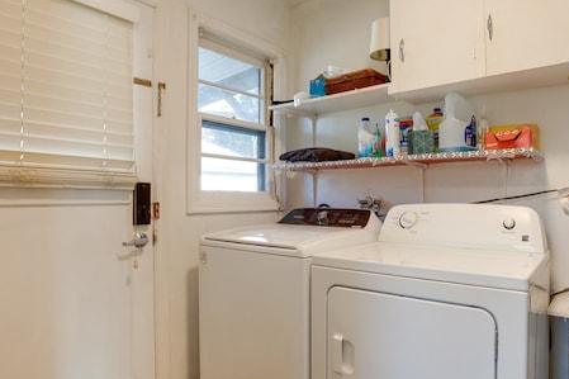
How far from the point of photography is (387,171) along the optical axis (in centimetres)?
222

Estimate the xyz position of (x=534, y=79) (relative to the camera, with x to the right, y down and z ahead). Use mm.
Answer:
(1094, -483, 1560)

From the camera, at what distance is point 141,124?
6.55 feet

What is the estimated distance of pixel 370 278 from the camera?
1326mm

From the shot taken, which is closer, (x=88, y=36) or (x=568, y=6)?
(x=568, y=6)

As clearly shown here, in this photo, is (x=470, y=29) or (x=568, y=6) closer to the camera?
(x=568, y=6)

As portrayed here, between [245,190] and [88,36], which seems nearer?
[88,36]

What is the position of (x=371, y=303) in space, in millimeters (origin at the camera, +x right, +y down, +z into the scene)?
(317, 412, 1310)

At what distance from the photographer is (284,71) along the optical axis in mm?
2726

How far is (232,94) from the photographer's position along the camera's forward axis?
254 cm

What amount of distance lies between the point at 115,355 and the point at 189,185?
0.92 metres

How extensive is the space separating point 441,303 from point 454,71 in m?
1.03

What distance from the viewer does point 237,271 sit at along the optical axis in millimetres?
1777

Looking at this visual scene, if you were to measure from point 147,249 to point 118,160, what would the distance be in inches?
18.2

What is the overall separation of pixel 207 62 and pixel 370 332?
73.2 inches

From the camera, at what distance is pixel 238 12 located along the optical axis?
2.47 m

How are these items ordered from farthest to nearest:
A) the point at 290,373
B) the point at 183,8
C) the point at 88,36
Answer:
1. the point at 183,8
2. the point at 88,36
3. the point at 290,373

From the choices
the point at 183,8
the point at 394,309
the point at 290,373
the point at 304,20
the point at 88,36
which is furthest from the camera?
the point at 304,20

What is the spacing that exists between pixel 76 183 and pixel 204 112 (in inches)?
34.0

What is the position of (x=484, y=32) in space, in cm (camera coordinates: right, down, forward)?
(84, -66, 152)

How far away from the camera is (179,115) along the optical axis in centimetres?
217

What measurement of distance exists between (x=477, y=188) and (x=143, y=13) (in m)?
1.92

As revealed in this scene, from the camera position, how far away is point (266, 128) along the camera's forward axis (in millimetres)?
2671
